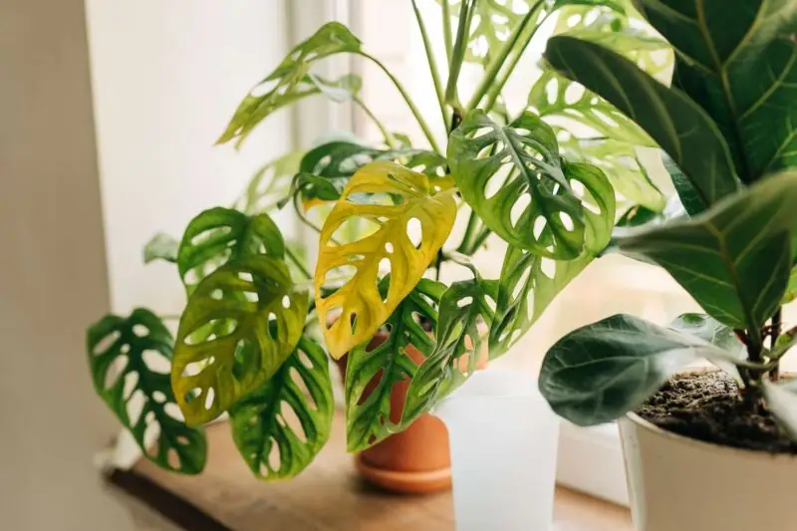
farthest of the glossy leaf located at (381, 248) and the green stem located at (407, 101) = green stem
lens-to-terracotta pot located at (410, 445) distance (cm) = 101
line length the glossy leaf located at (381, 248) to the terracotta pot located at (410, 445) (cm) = 28
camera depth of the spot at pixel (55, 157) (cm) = 118
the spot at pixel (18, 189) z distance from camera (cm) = 123
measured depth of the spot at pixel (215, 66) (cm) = 121
